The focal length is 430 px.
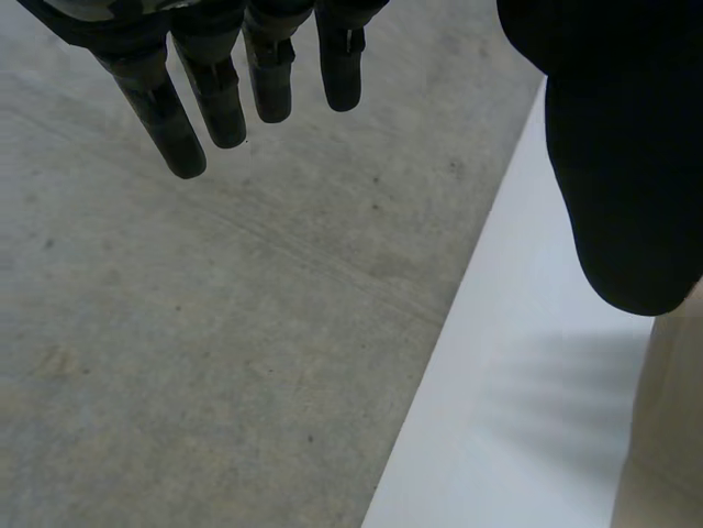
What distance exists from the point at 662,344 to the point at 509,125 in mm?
510

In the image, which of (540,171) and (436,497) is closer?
(436,497)

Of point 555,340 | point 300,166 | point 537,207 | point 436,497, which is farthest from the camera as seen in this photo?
point 300,166

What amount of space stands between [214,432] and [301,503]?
0.443ft

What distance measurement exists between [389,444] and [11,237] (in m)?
0.525

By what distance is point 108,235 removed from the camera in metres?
0.529

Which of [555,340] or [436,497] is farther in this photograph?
[436,497]

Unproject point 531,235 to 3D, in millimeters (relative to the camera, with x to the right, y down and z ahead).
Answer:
(185, -33, 446)

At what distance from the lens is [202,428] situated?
0.512 meters

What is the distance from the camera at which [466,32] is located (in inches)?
26.46

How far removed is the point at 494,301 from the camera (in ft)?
1.498

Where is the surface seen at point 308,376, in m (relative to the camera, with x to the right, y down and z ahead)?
(-0.056, 0.137, 0.543)

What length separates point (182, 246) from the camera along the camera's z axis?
543 millimetres

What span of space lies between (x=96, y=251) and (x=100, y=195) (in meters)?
0.072

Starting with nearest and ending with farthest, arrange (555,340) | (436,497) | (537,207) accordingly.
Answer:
(555,340)
(436,497)
(537,207)

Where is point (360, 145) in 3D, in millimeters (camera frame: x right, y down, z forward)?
(12, -172, 609)

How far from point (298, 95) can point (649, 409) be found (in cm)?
54.9

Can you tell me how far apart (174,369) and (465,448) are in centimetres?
34.7

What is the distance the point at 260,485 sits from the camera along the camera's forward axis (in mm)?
513

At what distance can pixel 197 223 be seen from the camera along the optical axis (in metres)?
0.551

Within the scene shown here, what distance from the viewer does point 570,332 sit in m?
0.307

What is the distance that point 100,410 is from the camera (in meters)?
0.496

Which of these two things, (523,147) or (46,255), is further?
(523,147)
